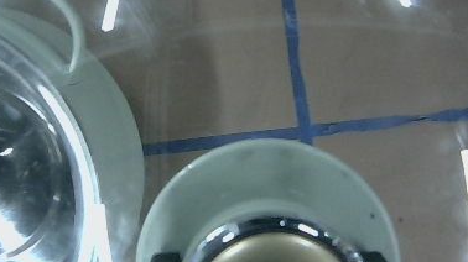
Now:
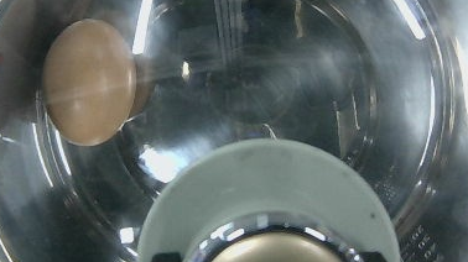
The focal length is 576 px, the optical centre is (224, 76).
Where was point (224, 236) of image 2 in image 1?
moved
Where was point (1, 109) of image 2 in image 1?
out of view
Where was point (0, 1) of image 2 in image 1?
out of view
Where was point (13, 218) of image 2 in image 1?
out of view
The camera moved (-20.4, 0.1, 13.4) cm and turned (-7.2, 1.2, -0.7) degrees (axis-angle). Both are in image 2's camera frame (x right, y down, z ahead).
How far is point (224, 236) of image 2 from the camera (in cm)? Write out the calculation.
Match in image 1: it moved, so can't triangulate
Depth by eye ~ 13.7 cm
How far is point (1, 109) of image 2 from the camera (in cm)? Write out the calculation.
Match in image 1: out of view, so can't triangulate
Depth by eye ~ 22.4 cm
